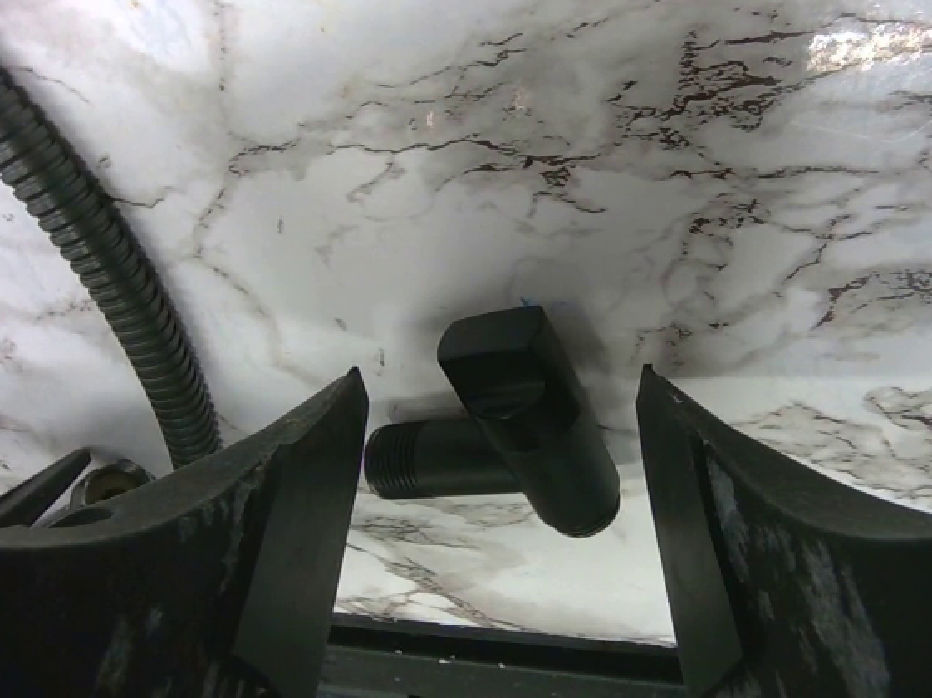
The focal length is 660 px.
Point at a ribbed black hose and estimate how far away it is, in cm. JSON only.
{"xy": [34, 158], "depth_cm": 14.1}
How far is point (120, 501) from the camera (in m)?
0.080
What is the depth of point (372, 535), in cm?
22.5
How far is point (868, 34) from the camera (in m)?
0.104
